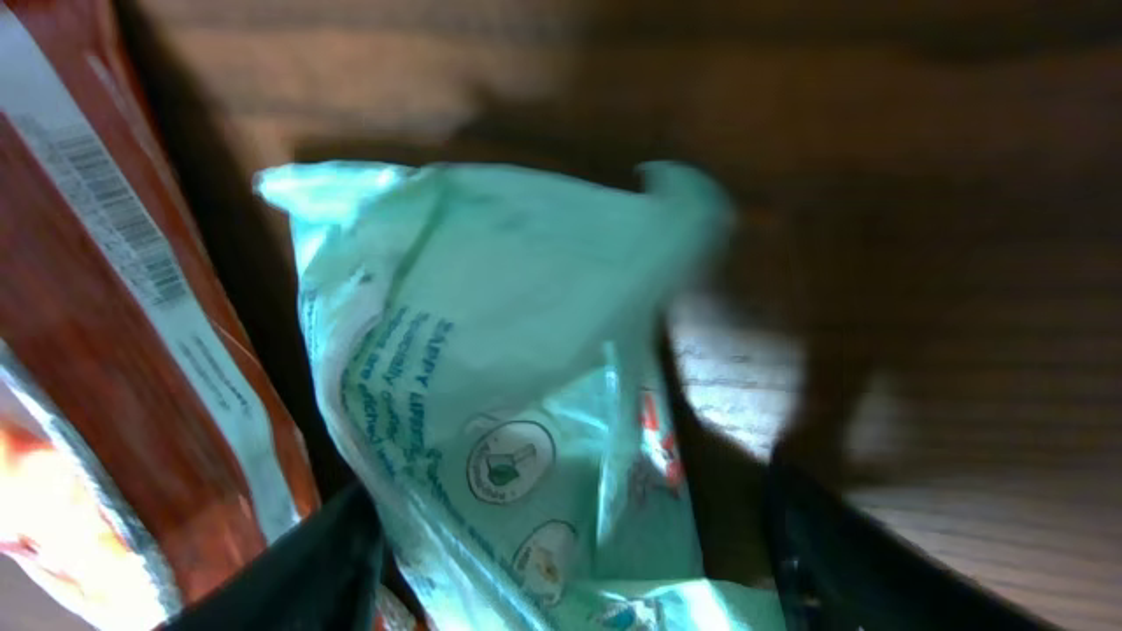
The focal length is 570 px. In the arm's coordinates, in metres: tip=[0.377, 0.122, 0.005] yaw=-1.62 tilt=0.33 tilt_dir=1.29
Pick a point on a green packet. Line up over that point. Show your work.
Green packet: at (493, 272)
Where the gripper would land: (554, 521)
Error right in the picture ≈ -0.007 m
Error up in the picture ≈ 0.044 m
Picture right, in the arm's axes = (cos(yaw), sin(yaw)) = (cos(-1.62), sin(-1.62)) = (-0.049, -0.999)
Picture up, in the arm's axes = (-sin(yaw), cos(yaw)) = (0.999, -0.049)
Move = error right × picture right + error up × picture up = -0.007 × (-0.049, -0.999) + 0.044 × (0.999, -0.049) = (0.044, 0.005) m
New position = tip + move = (0.377, 0.122) + (0.044, 0.005) = (0.421, 0.127) m
Length of the move = √(0.044² + 0.005²) = 0.044 m
Lined up before moving (within 0.02 m)? 0.044 ≥ 0.02, so no
